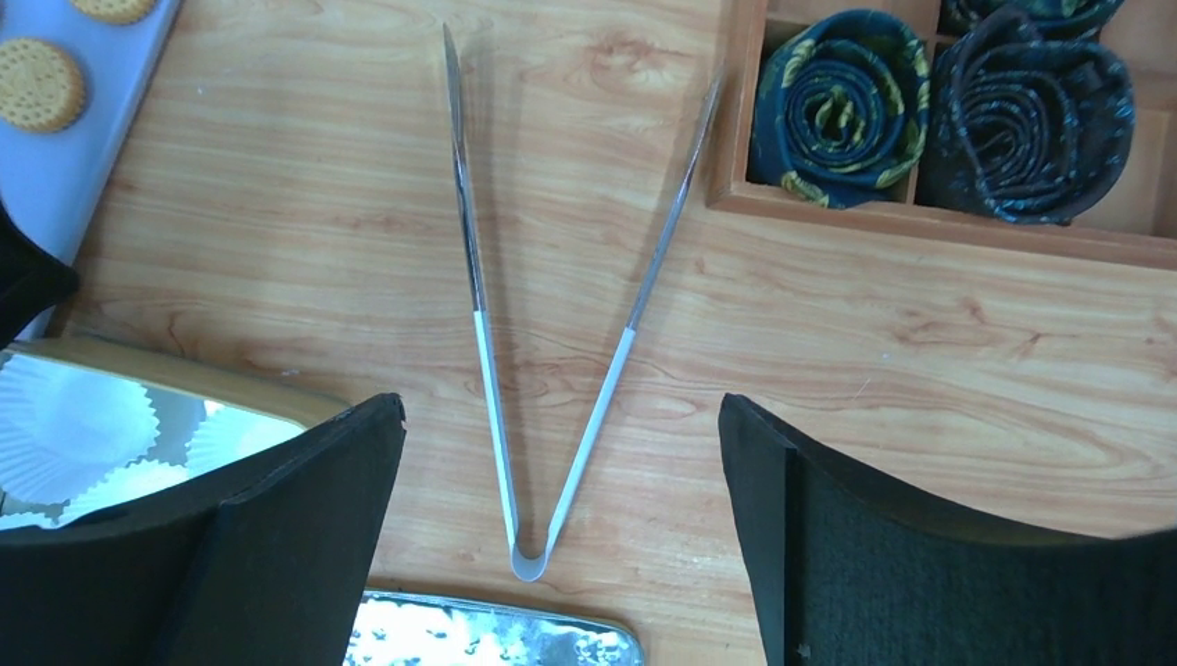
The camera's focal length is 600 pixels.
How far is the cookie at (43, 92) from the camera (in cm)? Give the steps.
True size ≈ 4.9 cm
Edge pixels: (43, 40), (43, 131)
Size in pixels = 131 - 40 = 91 px
Depth = focal length × true size / size in pixels = 600 × 4.9 / 91 = 32.3 cm
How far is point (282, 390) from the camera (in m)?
0.33
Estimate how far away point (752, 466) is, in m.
0.12
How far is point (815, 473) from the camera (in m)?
0.09
